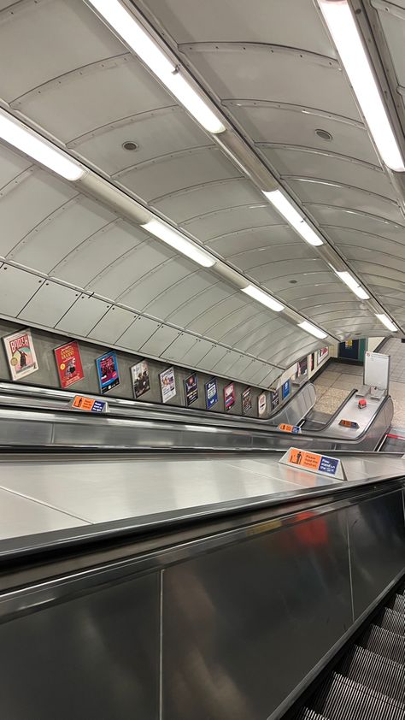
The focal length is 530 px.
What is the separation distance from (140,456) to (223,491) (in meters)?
1.25

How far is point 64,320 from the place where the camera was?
31.5 ft

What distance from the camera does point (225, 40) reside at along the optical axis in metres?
4.29

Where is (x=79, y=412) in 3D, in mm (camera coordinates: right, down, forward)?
(-1463, 627, 6309)

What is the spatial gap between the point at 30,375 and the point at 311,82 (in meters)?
7.35

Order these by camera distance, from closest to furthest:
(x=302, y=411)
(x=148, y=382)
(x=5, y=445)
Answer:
(x=5, y=445), (x=148, y=382), (x=302, y=411)

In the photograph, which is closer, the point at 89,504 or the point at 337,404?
the point at 89,504

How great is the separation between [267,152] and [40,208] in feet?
9.86

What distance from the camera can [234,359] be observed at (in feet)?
53.8

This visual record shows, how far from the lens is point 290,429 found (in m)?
16.0

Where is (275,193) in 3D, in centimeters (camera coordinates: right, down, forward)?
(94, -214, 682)

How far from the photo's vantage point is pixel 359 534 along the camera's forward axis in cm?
377

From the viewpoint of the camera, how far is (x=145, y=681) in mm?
1683

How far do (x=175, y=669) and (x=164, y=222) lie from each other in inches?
272

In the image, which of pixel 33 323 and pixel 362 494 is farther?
pixel 33 323

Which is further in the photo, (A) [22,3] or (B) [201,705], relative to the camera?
(A) [22,3]

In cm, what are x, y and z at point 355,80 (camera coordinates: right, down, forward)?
(115, -209, 396)

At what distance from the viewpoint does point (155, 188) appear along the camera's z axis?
7.08 meters

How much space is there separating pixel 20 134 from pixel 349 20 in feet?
11.1

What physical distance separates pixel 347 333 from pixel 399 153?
14.4 m

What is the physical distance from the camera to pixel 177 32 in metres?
4.26

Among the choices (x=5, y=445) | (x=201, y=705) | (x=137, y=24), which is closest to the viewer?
(x=201, y=705)

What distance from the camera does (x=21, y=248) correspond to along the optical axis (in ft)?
24.7
